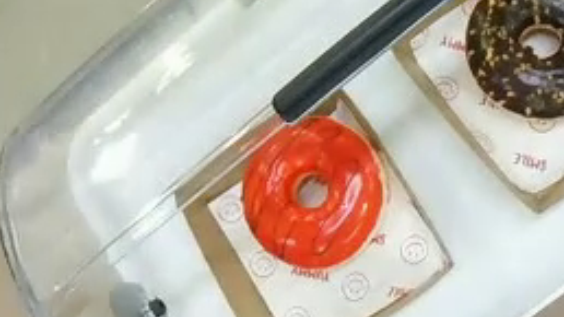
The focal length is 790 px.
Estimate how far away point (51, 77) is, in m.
1.616
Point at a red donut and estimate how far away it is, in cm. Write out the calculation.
Pixel: (322, 151)
Opposite edges: (263, 245), (366, 142)
Apparent size = sqrt((366 - 263)**2 + (245 - 142)**2) = 146 px
True size ~ 8.9 cm
Distance from the camera = focal length * true size / apparent size = 790 * 8.9 / 146 = 48.2 cm
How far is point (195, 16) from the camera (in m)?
0.367
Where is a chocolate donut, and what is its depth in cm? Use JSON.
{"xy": [534, 3], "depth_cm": 45.8}
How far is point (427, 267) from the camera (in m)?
0.478
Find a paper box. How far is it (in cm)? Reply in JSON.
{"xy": [545, 158], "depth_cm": 47.4}
